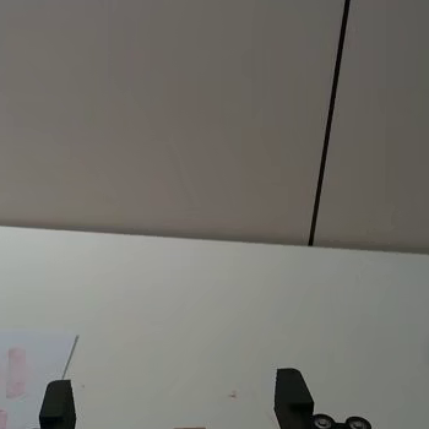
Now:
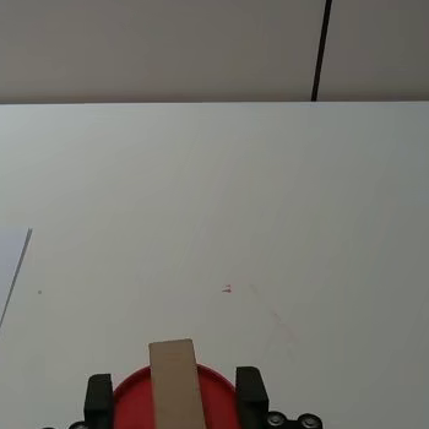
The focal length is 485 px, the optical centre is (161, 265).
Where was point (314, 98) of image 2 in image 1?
[310, 242]
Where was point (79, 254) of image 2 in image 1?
[116, 357]
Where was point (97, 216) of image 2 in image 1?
[132, 328]
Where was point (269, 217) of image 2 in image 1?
[268, 339]
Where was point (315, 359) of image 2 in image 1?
out of view
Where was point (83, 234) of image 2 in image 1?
[120, 342]
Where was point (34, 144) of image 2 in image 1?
[84, 265]
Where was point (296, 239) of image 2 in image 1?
[289, 358]
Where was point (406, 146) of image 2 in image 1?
[381, 289]
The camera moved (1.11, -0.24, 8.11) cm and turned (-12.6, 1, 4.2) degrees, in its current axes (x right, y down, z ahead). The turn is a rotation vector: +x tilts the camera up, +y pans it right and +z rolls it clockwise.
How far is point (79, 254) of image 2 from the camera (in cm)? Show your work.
In image 1: (116, 357)
Lens distortion: small
With the camera's turn undone = (116, 357) rotated by (12.6, -1, -4.2) degrees = (111, 253)
Disparity in x = 111 − 79 = 32 px
Pixels from centre = 111 − 161 = -50 px
Depth = (focal length × move right − pixels from centre × move ahead) ÷ disparity = (485 × 1.11 − (-50) × 8.11) ÷ 32 = (538.35 − (-405.5)) ÷ 32 = 943.85 ÷ 32 = 29.5 cm
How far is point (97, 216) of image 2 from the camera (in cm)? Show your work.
In image 1: (132, 328)
Lens distortion: small
With the camera's turn undone = (132, 328) rotated by (12.6, -1, -4.2) degrees = (124, 223)
Disparity in x = 124 − 97 = 27 px
Pixels from centre = 124 − 161 = -37 px
Depth = (focal length × move right − pixels from centre × move ahead) ÷ disparity = (485 × 1.11 − (-37) × 8.11) ÷ 27 = (538.35 − (-300.07)) ÷ 27 = 838.42 ÷ 27 = 31.1 cm
